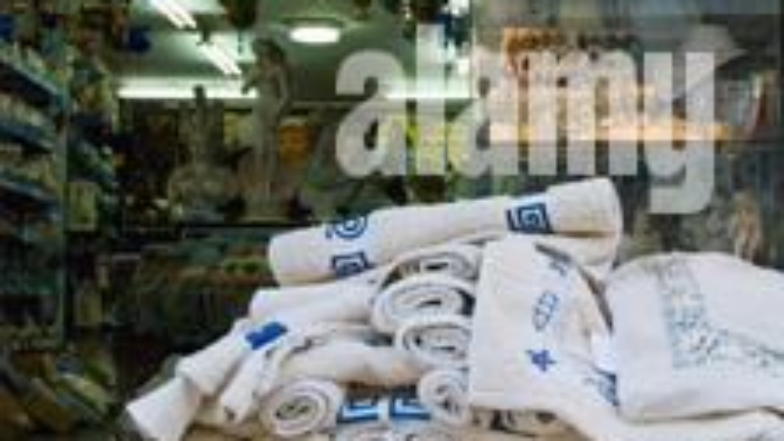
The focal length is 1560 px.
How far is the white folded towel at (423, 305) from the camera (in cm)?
266.0
